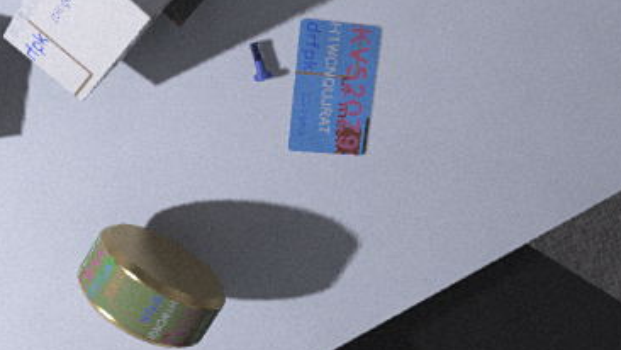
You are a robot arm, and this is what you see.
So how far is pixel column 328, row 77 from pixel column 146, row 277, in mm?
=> 173
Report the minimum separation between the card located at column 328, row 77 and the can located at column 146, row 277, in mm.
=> 93
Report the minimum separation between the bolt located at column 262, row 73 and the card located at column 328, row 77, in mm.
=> 16
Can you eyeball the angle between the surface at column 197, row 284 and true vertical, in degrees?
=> 0
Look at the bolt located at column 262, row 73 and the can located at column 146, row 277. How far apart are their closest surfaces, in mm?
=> 117
